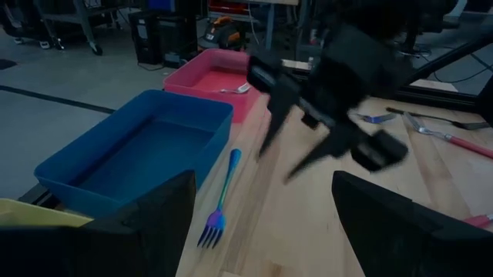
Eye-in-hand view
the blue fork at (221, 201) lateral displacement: 5 centimeters to the left.
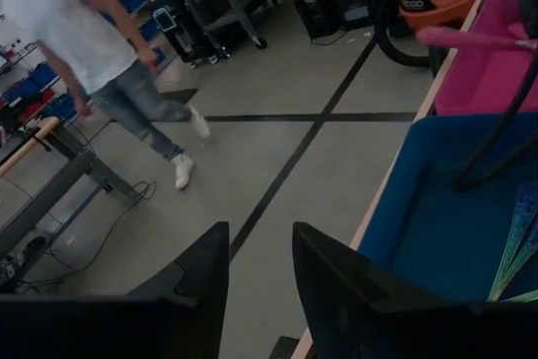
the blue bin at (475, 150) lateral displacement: 23 centimeters to the right.
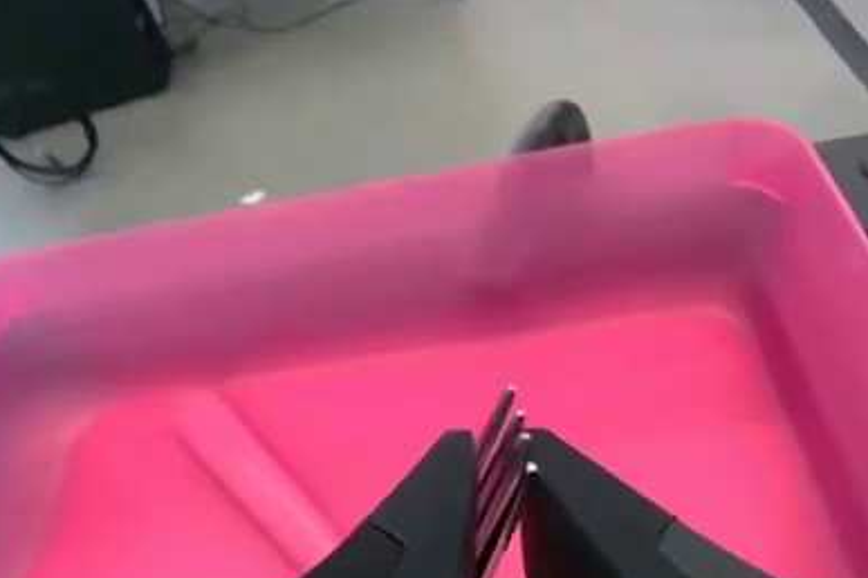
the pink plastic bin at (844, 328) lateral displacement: 8 centimeters to the right.
